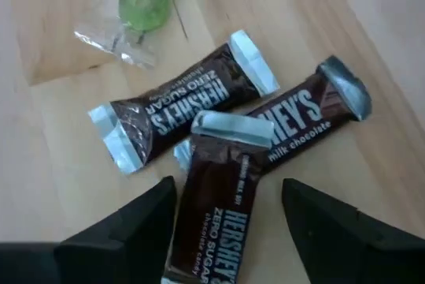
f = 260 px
Q: How much should the hand move in the plane normal to the approach direction to point right at the chocolate bars at pixel (188, 107) (centimeters)?
A: Translate 1.8 cm left and 3.3 cm up.
Q: The chocolate bars at pixel (188, 107) — how far ahead of the fingertips along the approach axis (centimeters)?
A: The chocolate bars at pixel (188, 107) are 0.9 cm ahead.
